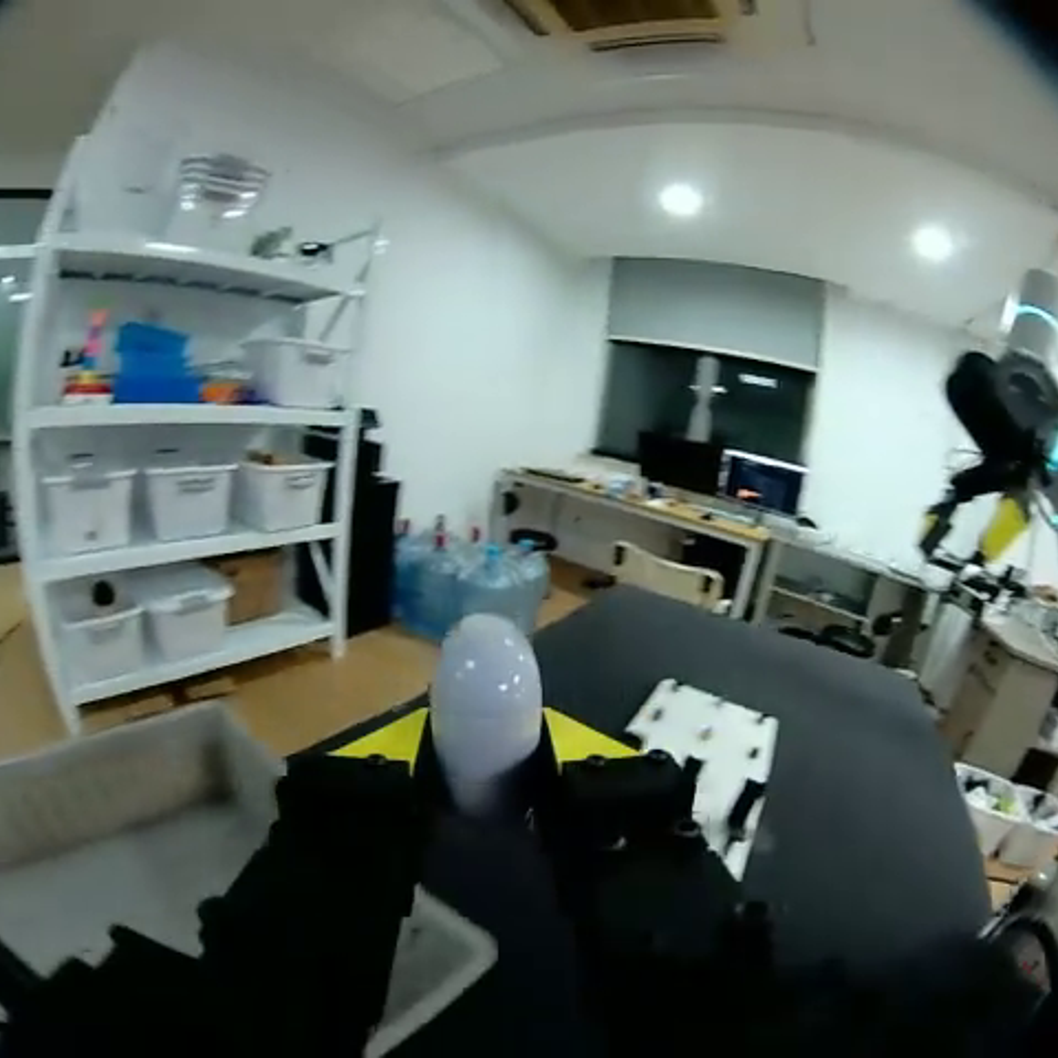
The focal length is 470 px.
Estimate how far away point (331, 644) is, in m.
1.826
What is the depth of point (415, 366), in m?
2.250
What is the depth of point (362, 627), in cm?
203.8
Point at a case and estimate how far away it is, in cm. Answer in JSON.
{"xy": [486, 702], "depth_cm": 9.3}
